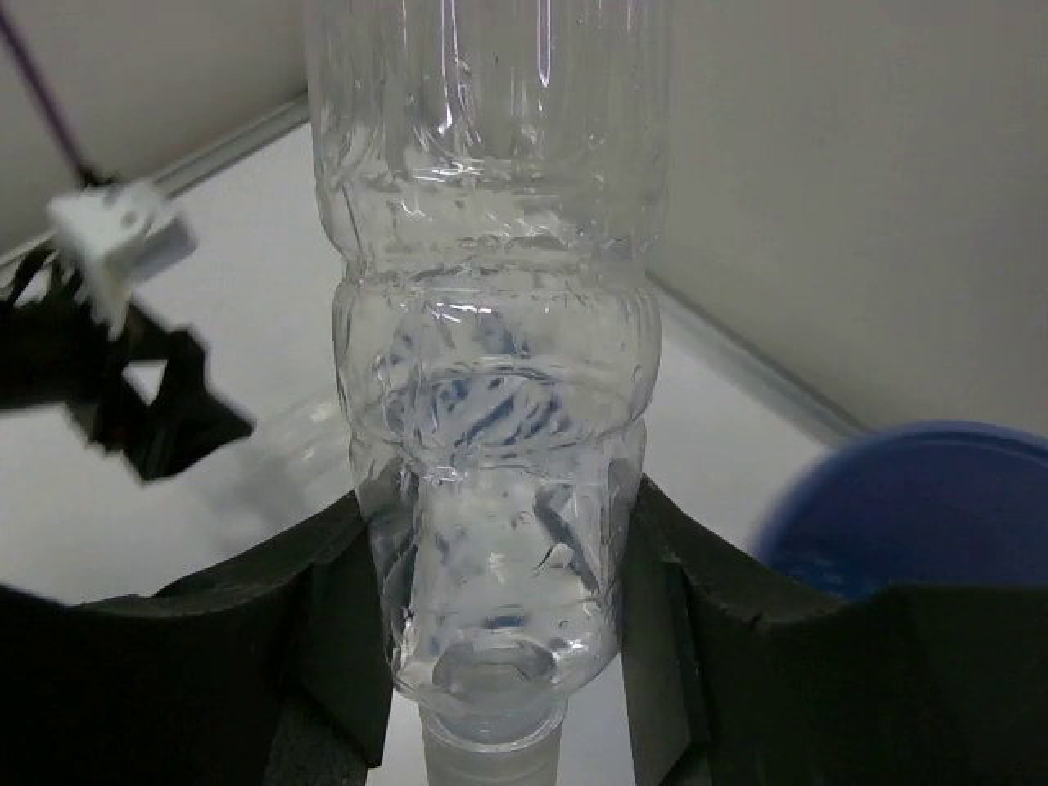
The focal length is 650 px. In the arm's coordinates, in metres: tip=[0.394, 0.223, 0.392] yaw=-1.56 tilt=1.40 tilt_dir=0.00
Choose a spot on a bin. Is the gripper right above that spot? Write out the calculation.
Bin: pixel (917, 508)
Where the gripper would land: (502, 669)
Error right in the image ≈ 0.209 m
Error up in the image ≈ 0.053 m
Image right, in the arm's axes = (cos(yaw), sin(yaw)) = (cos(-1.56), sin(-1.56)) = (0.011, -1.000)
Image up, in the arm's axes = (-sin(yaw), cos(yaw)) = (1.000, 0.011)
Move = error right · image right + error up · image up = 0.209 · (0.011, -1.000) + 0.053 · (1.000, 0.011) = (0.055, -0.208) m
New position = tip + move = (0.394, 0.223) + (0.055, -0.208) = (0.449, 0.015) m
Distance to move = √(0.055² + (-0.208)²) = 0.215 m
Lined up (within 0.02 m)? 0.215 ≥ 0.02, so no
